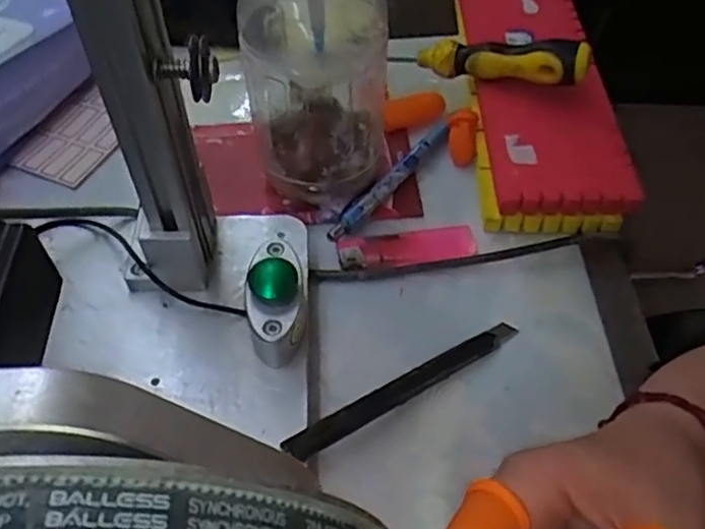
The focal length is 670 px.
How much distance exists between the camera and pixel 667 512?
0.652ft

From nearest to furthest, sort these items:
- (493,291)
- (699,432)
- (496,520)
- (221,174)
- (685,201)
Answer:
(496,520), (699,432), (493,291), (221,174), (685,201)

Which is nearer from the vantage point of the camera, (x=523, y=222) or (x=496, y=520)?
(x=496, y=520)

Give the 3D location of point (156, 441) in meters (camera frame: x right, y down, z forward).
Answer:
(-0.032, 0.029, 0.110)

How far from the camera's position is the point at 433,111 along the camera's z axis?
46.1cm

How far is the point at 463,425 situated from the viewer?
32.6 cm

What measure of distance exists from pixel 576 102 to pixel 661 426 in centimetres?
22.8

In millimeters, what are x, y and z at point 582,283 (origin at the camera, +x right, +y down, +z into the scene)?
(128, 10, 371)

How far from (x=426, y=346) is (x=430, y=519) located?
0.294ft

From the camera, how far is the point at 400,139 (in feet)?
1.45

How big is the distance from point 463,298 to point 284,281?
0.11m

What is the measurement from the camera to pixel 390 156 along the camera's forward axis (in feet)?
1.42

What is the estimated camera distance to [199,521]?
10.3 centimetres

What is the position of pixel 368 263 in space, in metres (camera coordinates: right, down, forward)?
(0.009, 0.000, 0.375)

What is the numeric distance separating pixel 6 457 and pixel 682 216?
146.4 cm

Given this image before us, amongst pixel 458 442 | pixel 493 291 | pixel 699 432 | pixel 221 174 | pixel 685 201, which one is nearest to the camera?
pixel 699 432

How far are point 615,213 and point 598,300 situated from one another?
5.5cm

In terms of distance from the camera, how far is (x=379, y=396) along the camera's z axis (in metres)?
0.31

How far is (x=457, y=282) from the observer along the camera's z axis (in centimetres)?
37.3

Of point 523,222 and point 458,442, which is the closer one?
point 458,442

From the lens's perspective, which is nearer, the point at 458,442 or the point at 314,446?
the point at 314,446

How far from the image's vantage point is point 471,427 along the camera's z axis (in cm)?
32.7
